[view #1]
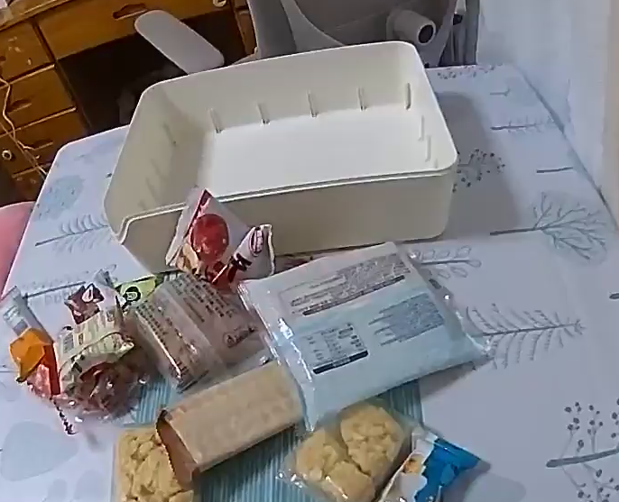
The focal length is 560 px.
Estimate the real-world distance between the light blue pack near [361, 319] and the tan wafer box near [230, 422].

121 mm

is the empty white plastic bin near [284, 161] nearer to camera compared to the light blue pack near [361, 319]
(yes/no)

No

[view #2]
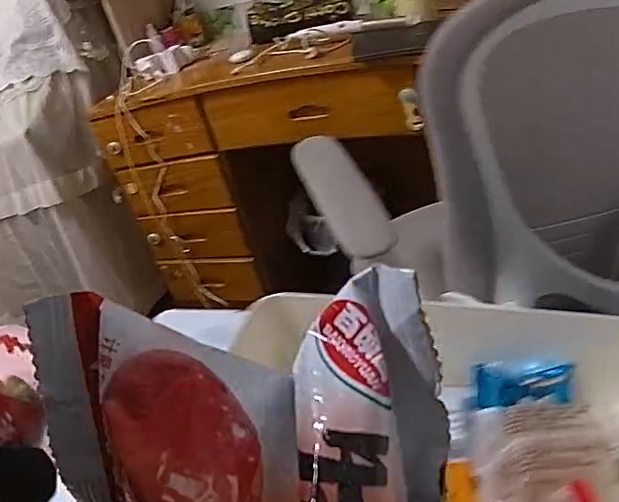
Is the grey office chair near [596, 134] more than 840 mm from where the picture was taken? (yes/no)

No

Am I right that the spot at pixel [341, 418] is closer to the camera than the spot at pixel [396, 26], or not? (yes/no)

Yes

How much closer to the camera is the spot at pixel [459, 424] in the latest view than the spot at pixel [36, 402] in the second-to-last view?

88 mm

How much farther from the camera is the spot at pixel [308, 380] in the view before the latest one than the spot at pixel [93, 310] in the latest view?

278 mm

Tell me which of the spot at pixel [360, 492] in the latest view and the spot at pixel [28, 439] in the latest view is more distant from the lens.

The spot at pixel [28, 439] in the latest view

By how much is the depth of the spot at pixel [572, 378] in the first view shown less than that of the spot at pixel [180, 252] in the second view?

1098 mm

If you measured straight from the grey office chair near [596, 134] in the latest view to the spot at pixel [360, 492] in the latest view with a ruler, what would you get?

476 mm

